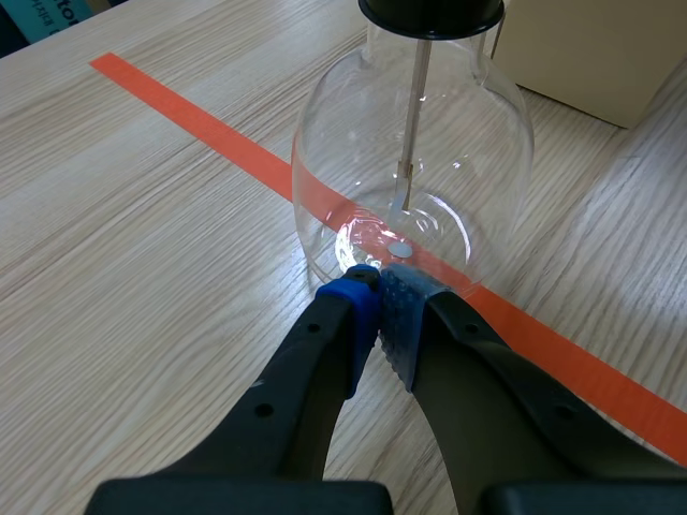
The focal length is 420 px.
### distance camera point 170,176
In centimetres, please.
~24.2 centimetres

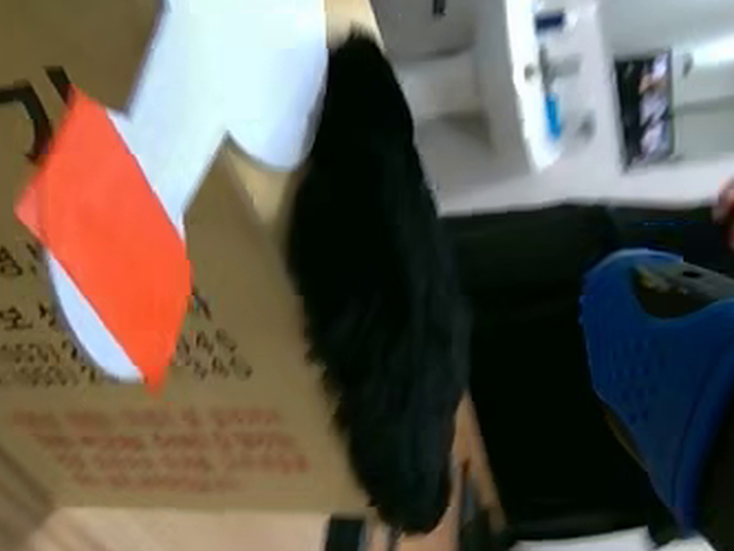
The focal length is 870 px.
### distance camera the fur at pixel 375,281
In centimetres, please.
~16.5 centimetres

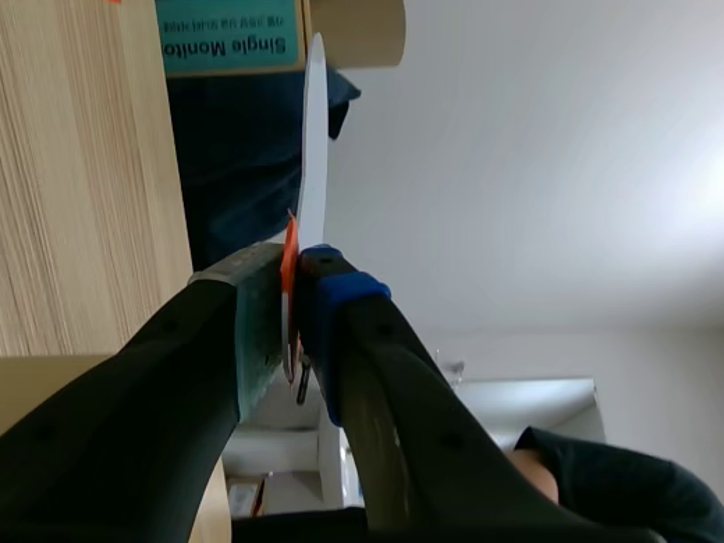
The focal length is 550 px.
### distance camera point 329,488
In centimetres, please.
~209.4 centimetres

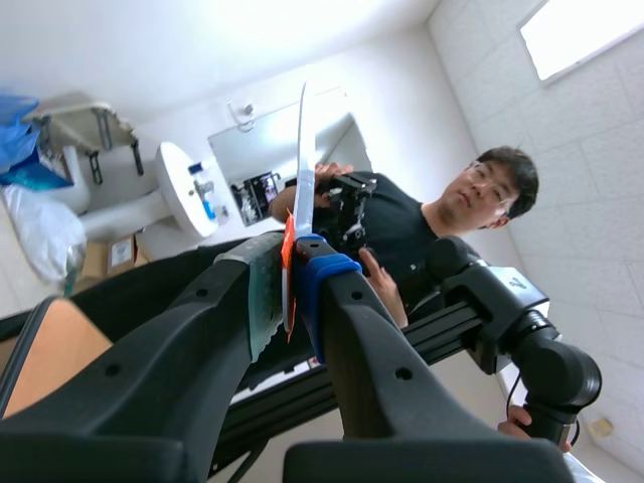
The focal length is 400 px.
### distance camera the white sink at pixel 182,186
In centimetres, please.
~212.5 centimetres

